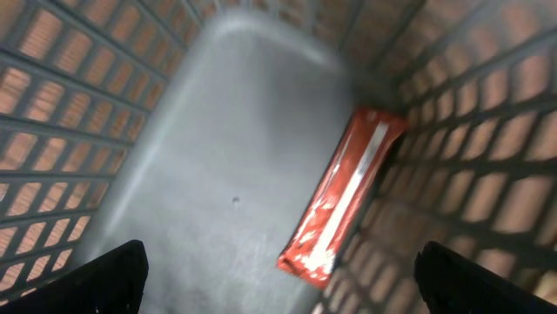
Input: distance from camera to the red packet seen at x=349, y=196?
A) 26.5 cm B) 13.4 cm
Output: A
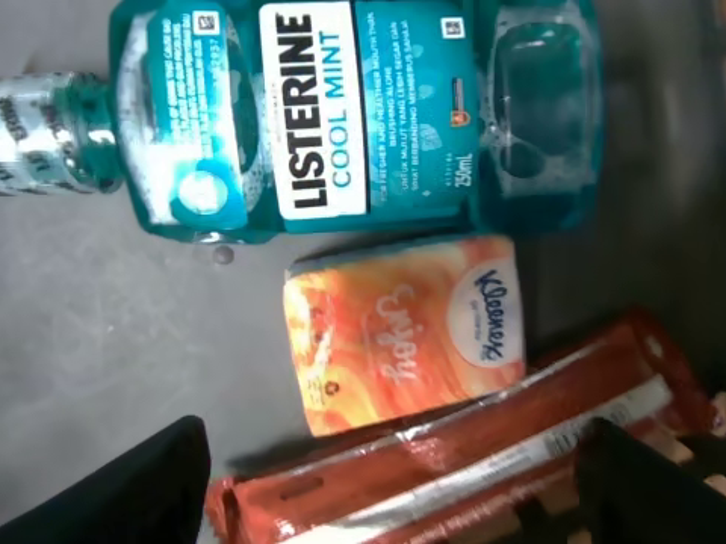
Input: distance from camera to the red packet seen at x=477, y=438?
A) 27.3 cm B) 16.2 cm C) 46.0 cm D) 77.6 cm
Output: B
